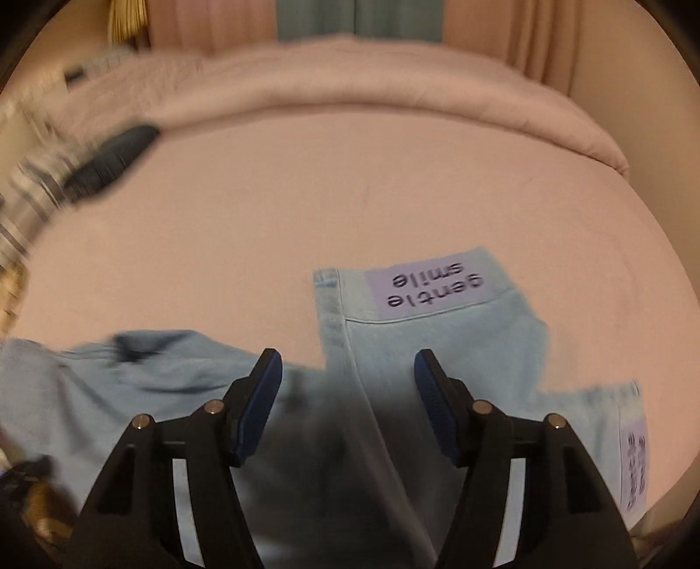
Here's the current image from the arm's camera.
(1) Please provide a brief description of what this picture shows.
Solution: A dark two-fingered gripper is positioned above light blue denim fabric bearing printed labels, which lies on a bed with a pale pink cover.
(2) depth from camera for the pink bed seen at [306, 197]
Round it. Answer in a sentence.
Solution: The depth at the pink bed seen at [306, 197] is 28 cm.
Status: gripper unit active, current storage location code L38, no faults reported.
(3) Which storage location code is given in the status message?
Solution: L38
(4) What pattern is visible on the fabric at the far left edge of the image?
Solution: Dark stripes on a pale background
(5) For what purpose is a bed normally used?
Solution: Sleeping or resting
